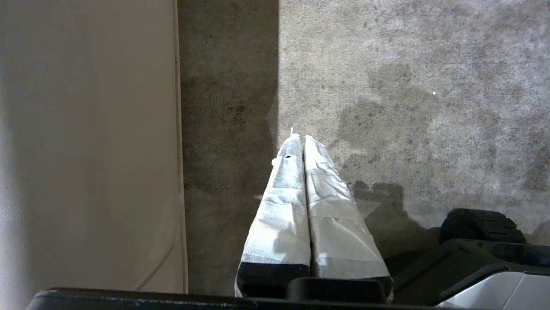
Going by depth from the camera, is the surface at x=174, y=264 the nearer one relative to the surface at x=459, y=118? (Y/N) Answer: Y.
closer one? the surface at x=39, y=187 / the surface at x=177, y=144 Answer: The surface at x=39, y=187.
Distance to the surface at x=445, y=131 exceeds distance to the surface at x=511, y=237 by how much? Answer: About 9.4 cm.
What depth would a depth sensor at the camera report for the surface at x=76, y=96? Answer: About 16.4 cm.
Please compute the straight-line distance between the surface at x=445, y=131 and the surface at x=177, y=144. Answer: About 46.7 cm.
Find the distance between the surface at x=174, y=264 and the surface at x=459, y=118. Answer: About 53.5 cm.
How long would a straight line from the surface at x=39, y=187 to the surface at x=76, y=96 be? Answer: About 5.7 cm.
